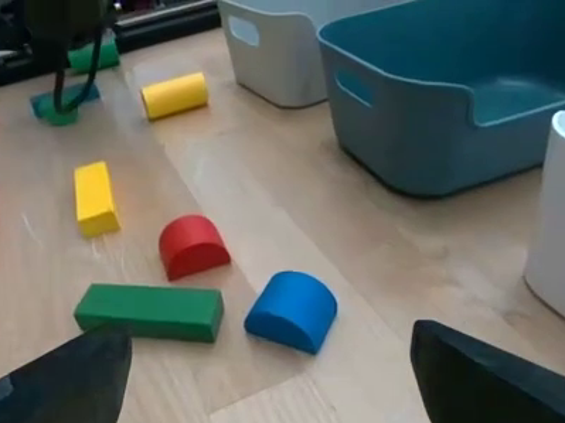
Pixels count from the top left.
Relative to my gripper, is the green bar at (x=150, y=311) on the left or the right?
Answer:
left
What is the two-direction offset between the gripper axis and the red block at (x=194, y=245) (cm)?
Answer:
2.9 cm to the left / 2.7 cm down
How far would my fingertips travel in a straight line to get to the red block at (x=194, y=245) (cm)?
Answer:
14.8 cm
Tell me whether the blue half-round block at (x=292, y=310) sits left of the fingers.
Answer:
no
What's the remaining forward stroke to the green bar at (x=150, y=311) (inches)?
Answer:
4.2 in
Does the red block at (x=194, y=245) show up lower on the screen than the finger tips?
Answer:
no
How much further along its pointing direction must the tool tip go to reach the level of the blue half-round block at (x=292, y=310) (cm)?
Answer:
8.9 cm
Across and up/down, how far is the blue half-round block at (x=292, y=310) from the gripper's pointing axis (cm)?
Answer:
1.9 cm to the right / 4.0 cm down
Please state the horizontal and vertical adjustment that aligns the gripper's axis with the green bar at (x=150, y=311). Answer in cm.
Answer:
4.9 cm to the left / 5.0 cm down
